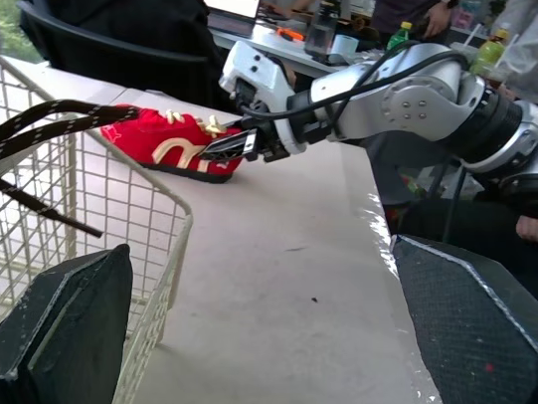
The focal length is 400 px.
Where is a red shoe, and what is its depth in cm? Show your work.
Position in the image: (165, 142)
Edge pixels: (164, 171), (177, 114)
Apparent size = sqrt((177 - 164)**2 + (171 - 114)**2) = 58 px
Actual size ~ 6.5 cm
Depth = focal length * actual size / apparent size = 400 * 6.5 / 58 = 44.8 cm
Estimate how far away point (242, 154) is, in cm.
41.3
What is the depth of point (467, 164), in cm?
34.8
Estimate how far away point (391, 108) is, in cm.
32.5
